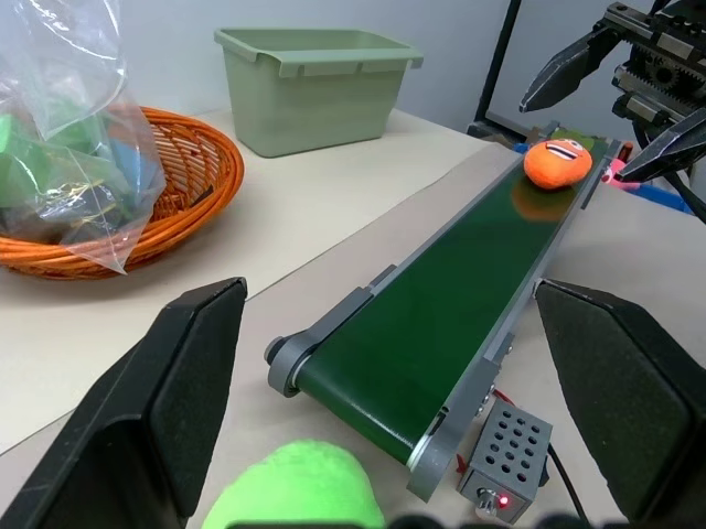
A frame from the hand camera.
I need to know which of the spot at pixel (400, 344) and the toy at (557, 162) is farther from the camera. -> The toy at (557, 162).
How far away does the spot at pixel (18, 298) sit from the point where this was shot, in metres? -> About 0.344 m from the camera.
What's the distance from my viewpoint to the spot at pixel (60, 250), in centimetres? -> Looks like 30.4 cm.
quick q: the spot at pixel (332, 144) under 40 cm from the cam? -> No
